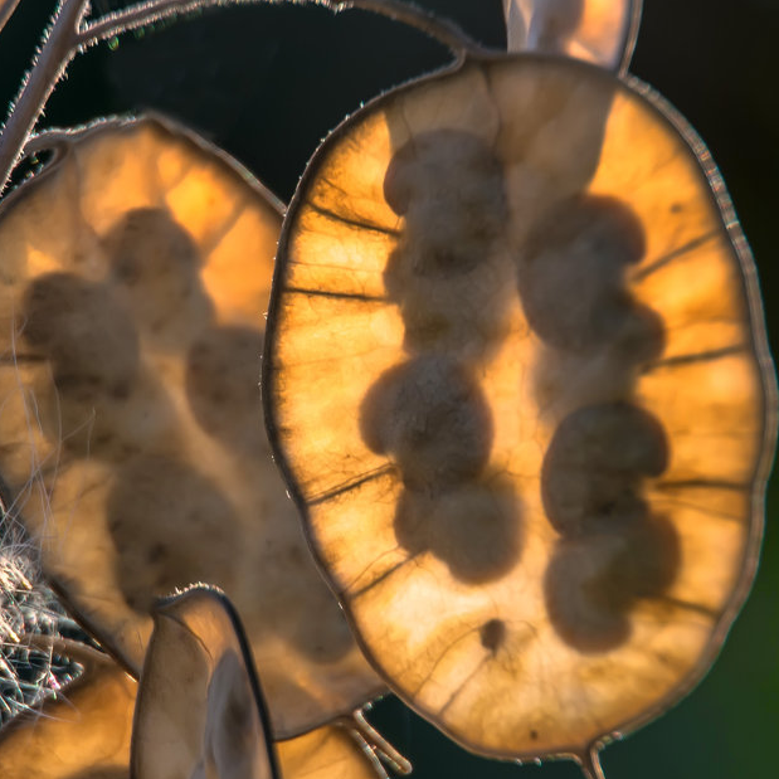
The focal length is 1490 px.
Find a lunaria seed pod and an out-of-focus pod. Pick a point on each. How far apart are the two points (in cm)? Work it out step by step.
Lunaria seed pod: at (522, 399), depth ~ 8.4 cm
Out-of-focus pod: at (147, 402), depth ~ 9.4 cm
Difference across the image ~ 2.2 cm
Depth difference = 9.4 - 8.4 = 1.0 cm
Total distance = sqrt(difference across the image**2 + depth difference**2) = sqrt(2.2**2 + 1.0**2) = 2.4 cm
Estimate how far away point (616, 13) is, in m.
0.09
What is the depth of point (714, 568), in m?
0.08
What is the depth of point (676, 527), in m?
0.08
